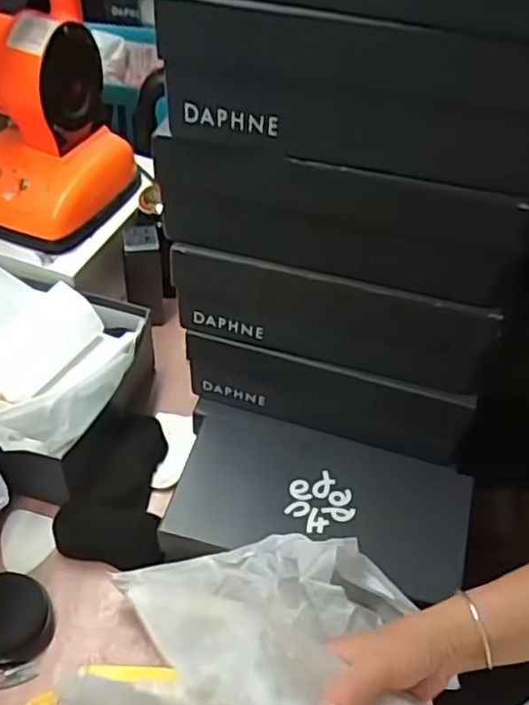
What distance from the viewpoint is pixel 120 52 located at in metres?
1.300

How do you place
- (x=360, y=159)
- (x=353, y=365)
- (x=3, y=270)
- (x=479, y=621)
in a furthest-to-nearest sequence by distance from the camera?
(x=3, y=270) → (x=353, y=365) → (x=360, y=159) → (x=479, y=621)

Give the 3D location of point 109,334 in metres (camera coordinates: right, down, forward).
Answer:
(-0.198, -0.010, 0.832)

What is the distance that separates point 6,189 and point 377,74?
0.541m

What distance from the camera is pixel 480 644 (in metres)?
0.413

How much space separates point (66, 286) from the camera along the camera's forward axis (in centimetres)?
83.1

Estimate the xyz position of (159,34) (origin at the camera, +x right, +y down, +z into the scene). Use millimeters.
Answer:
(-74, -203, 507)

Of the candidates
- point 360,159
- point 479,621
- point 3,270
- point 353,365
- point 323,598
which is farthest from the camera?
point 3,270

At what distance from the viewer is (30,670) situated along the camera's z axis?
0.572 metres

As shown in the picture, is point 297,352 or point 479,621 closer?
point 479,621

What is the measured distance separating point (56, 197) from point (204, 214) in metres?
0.362

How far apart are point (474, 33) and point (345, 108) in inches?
3.51

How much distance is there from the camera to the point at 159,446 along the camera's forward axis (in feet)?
2.542

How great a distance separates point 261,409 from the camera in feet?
2.361

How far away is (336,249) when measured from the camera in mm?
576

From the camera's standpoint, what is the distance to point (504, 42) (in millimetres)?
462

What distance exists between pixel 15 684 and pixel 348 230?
519 mm

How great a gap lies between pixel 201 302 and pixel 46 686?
40.6 cm

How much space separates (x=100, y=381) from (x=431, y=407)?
364 mm

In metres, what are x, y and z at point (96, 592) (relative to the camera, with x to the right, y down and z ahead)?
(-0.183, 0.263, 0.646)

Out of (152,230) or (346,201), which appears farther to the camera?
(152,230)

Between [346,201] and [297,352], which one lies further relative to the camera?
[297,352]

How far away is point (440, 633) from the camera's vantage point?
41.4 cm
